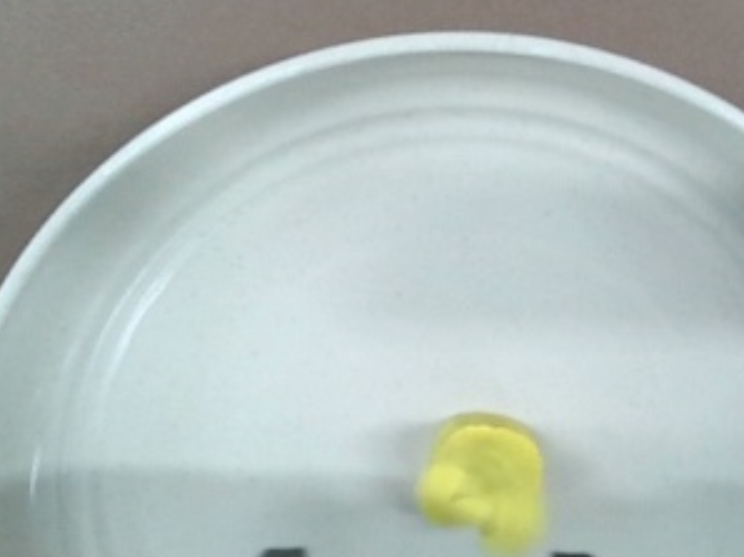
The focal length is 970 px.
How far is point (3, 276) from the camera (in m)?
0.200
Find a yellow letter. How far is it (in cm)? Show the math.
Location: (485, 488)
Edges: (430, 451), (547, 508)
Size in the image = √((547 − 430)² + (508 − 451)²) = 130 px
Actual size ≈ 2.8 cm
Distance from the camera = focal length × actual size ÷ size in the image = 970 × 2.8 ÷ 130 = 20.9 cm
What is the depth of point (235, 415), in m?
0.202
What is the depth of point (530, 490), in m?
0.202
